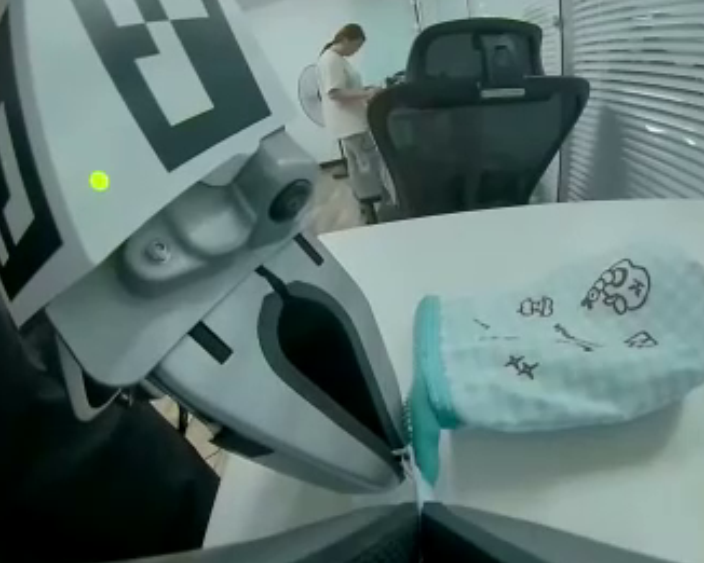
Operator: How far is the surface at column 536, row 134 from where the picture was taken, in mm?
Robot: 710
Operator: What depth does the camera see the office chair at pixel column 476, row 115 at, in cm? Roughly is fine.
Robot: 66
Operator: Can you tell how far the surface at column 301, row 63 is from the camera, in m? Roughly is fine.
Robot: 4.35
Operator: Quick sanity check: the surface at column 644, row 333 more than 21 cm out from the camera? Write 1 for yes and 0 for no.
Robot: 0
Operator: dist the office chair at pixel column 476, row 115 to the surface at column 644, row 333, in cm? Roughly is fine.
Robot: 67
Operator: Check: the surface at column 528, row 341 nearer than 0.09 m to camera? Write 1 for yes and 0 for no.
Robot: 0
